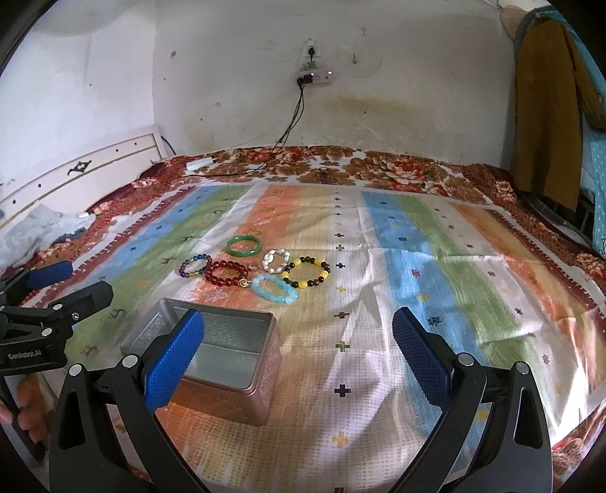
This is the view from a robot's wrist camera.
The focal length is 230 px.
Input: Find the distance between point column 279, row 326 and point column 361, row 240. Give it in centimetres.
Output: I get 27.2cm.
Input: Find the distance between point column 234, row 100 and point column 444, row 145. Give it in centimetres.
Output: I get 112.5cm.
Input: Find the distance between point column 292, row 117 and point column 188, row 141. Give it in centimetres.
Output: I get 63.6cm.
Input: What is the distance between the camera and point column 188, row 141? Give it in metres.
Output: The camera is 1.155m from point column 188, row 141.
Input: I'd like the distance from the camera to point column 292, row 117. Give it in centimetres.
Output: Around 103.1cm.
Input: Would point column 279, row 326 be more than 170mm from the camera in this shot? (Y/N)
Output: Y
